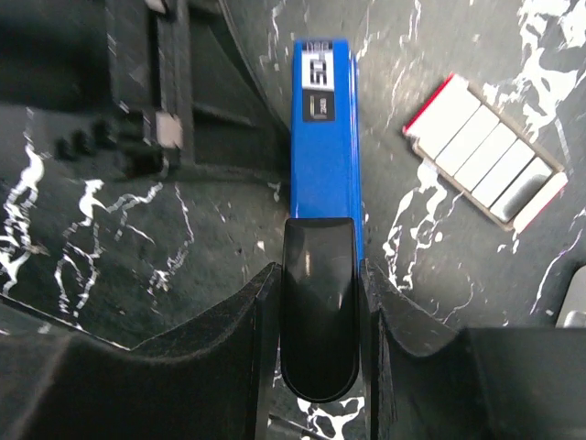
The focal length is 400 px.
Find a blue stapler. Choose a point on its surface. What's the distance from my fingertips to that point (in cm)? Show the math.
Where the fingertips would meet: pixel (319, 271), depth ≈ 14.9 cm
Blue stapler: pixel (322, 137), depth ≈ 16.4 cm
Forward = object depth - fingertip depth = 16.4 - 14.9 = 1.5 cm
Right of the fingertips ≈ 0.1 cm
Down from the fingertips ≈ -5.3 cm
Distance = √(forward² + right² + down²) = √(1.5² + 0.1² + (-5.3)²) = 5.5 cm
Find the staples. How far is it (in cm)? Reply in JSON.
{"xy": [487, 156], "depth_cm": 20.2}
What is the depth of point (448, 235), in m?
0.218
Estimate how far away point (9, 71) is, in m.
0.105
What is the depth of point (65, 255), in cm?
22.5
